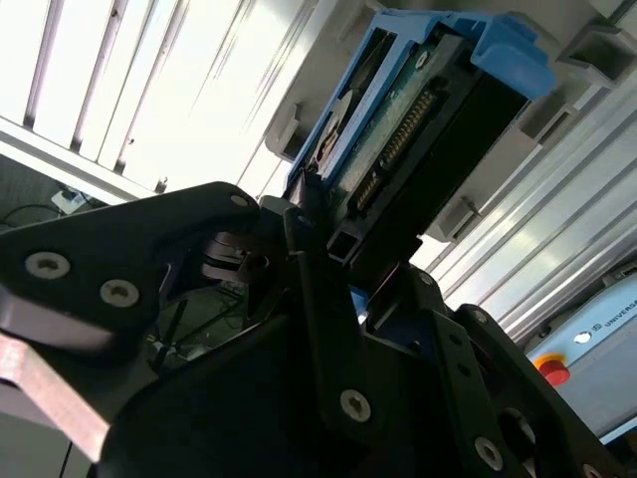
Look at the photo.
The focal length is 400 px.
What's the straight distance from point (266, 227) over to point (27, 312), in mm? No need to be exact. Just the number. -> 64
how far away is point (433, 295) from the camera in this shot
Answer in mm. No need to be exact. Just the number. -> 119
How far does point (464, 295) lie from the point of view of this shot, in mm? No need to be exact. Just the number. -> 446
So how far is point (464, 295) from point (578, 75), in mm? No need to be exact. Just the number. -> 243
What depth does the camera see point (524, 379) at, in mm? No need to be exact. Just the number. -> 100
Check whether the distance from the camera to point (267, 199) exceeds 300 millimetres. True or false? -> False.
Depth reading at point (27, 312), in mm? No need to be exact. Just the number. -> 60
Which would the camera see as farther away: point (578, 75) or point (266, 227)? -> point (578, 75)
